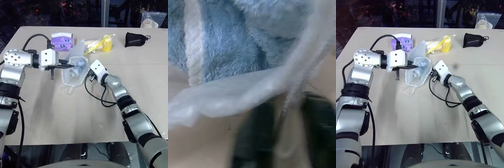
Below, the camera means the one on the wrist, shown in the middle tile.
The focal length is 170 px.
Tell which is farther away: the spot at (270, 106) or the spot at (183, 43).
spot at (183, 43)
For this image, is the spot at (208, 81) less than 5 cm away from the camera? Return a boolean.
false
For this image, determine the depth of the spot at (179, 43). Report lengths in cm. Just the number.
9.9
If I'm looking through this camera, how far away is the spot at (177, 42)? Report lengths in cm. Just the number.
9.9
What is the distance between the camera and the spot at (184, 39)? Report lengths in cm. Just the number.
9.8
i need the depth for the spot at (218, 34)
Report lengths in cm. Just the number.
9.8
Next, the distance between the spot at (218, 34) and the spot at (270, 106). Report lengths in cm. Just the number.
5.4
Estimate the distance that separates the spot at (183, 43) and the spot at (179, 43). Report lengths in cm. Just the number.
0.3
